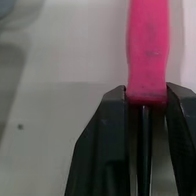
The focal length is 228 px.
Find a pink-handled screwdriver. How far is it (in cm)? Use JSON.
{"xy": [148, 27], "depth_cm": 9.5}
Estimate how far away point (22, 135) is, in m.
0.094
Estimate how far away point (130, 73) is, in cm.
8.8
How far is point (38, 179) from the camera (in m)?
0.085
